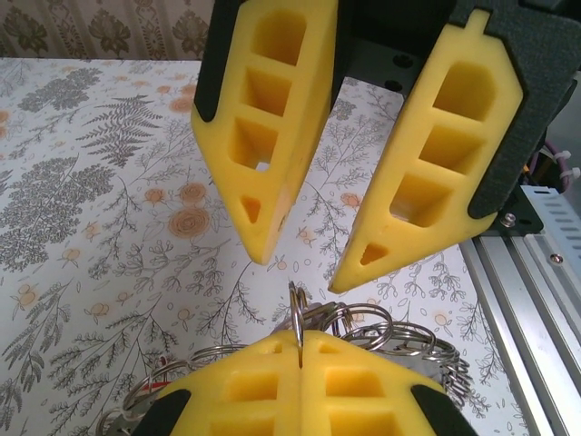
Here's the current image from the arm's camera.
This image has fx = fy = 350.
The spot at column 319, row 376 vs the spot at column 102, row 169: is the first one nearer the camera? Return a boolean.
True

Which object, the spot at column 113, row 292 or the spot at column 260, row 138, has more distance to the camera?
The spot at column 113, row 292

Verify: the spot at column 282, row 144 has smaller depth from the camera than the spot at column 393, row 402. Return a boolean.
False

